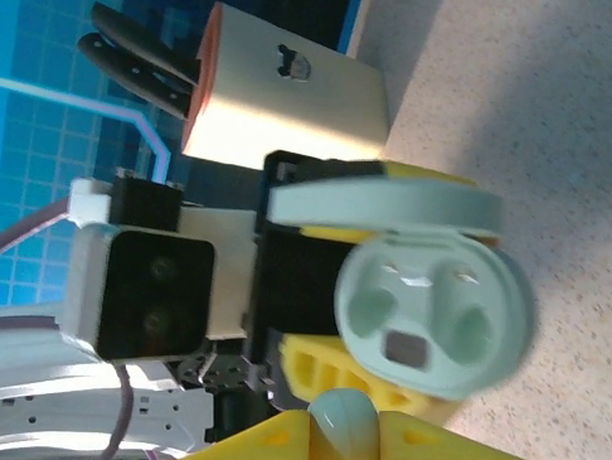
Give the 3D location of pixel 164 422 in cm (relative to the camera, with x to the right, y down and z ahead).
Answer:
(-12.9, 17.6, 45.1)

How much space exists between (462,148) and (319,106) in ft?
0.55

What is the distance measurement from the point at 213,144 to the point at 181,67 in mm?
88

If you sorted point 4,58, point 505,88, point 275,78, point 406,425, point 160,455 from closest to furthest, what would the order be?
1. point 406,425
2. point 505,88
3. point 160,455
4. point 275,78
5. point 4,58

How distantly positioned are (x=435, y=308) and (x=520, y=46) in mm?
340

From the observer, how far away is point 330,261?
0.19 m

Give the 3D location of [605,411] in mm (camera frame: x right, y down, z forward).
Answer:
(169, 103, 262)

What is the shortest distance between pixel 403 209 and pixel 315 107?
445mm

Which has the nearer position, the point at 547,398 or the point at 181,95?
the point at 547,398

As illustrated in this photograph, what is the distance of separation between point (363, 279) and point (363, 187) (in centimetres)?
4.6

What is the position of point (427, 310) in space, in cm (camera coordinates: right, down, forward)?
(3.0, 2.0, 12.0)

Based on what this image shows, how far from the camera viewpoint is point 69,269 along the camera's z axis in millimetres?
161

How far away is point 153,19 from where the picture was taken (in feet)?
2.25

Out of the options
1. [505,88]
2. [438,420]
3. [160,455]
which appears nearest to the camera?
[438,420]

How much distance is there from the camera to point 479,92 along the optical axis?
421 millimetres

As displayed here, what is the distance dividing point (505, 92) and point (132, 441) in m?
0.43

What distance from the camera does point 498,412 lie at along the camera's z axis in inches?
13.08

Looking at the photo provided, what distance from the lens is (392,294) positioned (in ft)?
0.43

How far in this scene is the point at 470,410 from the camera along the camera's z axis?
0.36 metres

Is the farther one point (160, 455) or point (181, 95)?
point (181, 95)

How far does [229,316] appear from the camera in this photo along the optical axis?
19.7 cm

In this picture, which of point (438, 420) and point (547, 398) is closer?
point (438, 420)

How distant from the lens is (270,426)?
8.2 centimetres
